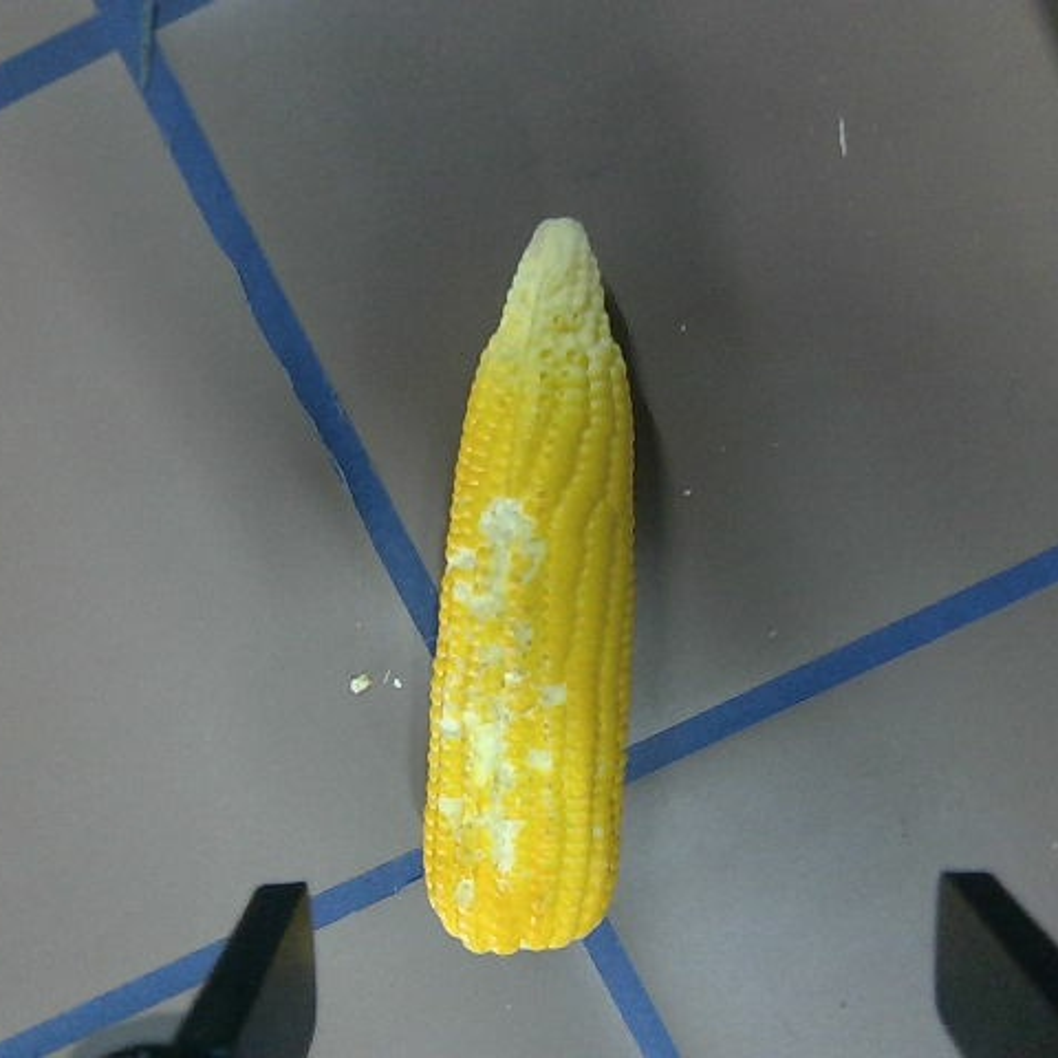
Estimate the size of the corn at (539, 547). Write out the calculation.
Actual span ≈ 18.1 cm
Edge pixels: (514, 952), (560, 219)
Span in pixels = √((560 − 514)² + (952 − 219)²) = 734 px
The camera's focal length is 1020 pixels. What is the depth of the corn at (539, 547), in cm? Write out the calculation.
Depth = focal length × actual span / span in pixels = 1020 × 18.1 / 734 = 25.2 cm
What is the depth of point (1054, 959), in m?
0.12
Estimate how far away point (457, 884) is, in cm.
25.3
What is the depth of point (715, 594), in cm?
28.7
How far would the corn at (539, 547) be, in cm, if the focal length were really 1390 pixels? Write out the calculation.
Depth = focal length × actual span / span in pixels = 1390 × 18.1 / 734 = 34.3 cm
